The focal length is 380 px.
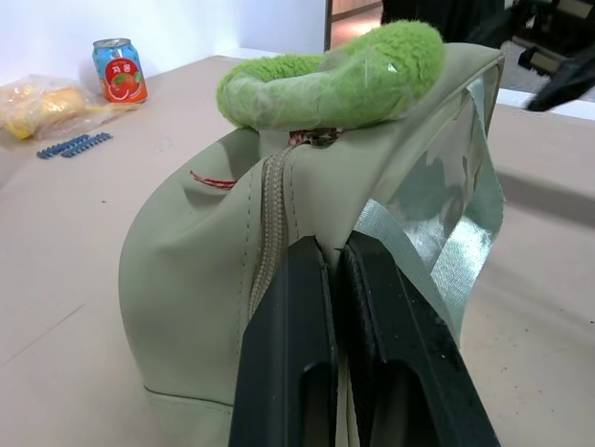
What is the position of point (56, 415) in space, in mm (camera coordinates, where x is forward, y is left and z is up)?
(203, 133, -106)

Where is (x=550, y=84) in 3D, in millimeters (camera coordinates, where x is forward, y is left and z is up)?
(253, -172, 94)

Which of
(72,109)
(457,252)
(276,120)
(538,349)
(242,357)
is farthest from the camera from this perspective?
(72,109)

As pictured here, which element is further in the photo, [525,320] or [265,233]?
[525,320]

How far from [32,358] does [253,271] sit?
0.679ft

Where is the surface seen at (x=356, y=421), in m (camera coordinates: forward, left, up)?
(0.068, -0.011, -0.036)

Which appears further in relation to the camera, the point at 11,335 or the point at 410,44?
the point at 11,335

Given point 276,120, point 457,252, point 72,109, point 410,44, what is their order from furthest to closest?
point 72,109 > point 457,252 > point 276,120 > point 410,44

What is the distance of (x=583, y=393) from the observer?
0.673 ft

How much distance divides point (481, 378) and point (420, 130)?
0.534 ft

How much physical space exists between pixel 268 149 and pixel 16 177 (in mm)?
404

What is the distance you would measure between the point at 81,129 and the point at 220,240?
481 millimetres

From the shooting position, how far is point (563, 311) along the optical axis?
254mm

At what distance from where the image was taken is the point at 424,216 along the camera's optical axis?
16.4cm

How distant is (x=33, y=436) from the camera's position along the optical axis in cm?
19.4

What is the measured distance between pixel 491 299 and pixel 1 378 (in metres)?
0.318

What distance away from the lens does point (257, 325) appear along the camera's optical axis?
65 mm

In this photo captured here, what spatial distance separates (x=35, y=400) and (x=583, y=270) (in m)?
0.383

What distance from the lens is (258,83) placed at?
0.123 metres

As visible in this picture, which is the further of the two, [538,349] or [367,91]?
[538,349]

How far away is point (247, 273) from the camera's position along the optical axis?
0.370ft

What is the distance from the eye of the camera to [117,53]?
53.5 centimetres

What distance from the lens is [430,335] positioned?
0.062 m
